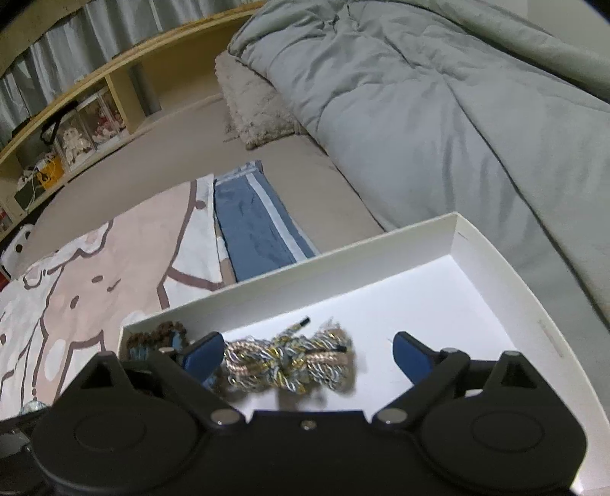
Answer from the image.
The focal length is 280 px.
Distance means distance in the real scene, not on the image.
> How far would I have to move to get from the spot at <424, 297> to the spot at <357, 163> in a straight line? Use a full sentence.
The Euclidean distance from the spot at <424, 297> to the spot at <357, 163> measures 18.5 cm.
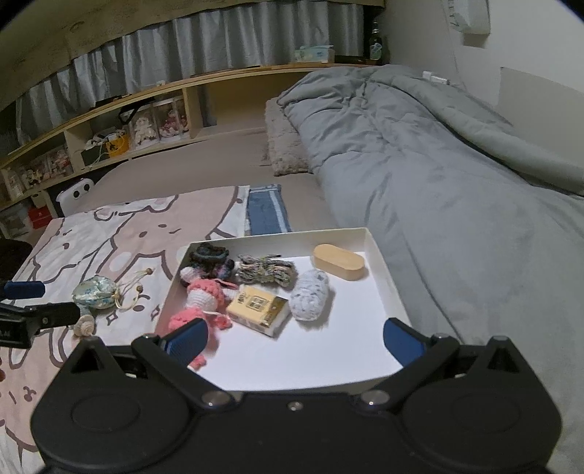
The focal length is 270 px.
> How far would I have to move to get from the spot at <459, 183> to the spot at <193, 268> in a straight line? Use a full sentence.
The Euclidean distance from the spot at <459, 183> to the spot at <193, 268> measures 44.6 cm.
